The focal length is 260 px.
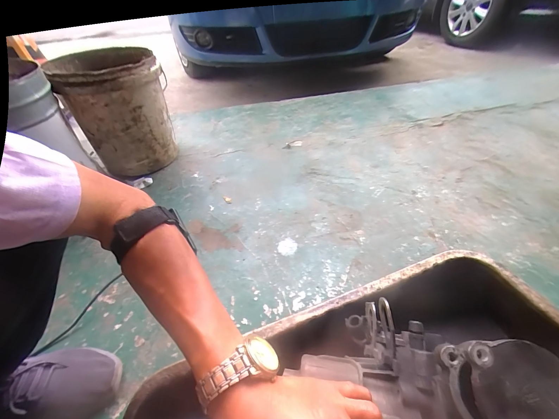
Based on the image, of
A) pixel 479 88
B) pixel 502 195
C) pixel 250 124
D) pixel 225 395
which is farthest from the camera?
pixel 479 88

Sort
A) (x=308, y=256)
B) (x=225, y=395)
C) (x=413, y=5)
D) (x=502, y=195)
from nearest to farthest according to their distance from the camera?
1. (x=225, y=395)
2. (x=308, y=256)
3. (x=502, y=195)
4. (x=413, y=5)

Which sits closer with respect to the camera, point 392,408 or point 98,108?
point 392,408

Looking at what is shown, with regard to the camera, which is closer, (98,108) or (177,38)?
(98,108)

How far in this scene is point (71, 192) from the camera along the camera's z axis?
0.728 feet

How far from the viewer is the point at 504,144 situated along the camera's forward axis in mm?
892

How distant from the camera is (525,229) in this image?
2.079ft

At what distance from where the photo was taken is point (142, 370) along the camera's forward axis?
46.1cm

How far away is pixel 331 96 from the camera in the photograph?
3.790 ft

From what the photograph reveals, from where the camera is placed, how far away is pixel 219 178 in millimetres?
827

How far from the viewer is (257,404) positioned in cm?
20.7

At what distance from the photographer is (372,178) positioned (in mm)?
809

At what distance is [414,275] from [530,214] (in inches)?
18.01

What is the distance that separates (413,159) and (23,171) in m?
0.928

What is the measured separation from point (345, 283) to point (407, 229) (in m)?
0.229

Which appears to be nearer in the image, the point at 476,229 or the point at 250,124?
the point at 476,229

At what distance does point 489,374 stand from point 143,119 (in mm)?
866

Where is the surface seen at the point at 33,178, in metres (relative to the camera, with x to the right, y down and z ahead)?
(-0.187, -0.024, 0.201)

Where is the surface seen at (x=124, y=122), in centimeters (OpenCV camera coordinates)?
(-42.1, -23.8, 71.8)

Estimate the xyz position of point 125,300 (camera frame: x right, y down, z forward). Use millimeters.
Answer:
(-321, 190, 553)

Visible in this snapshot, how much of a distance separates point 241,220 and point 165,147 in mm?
364

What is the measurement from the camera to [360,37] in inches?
48.51

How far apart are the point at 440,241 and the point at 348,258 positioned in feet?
0.744
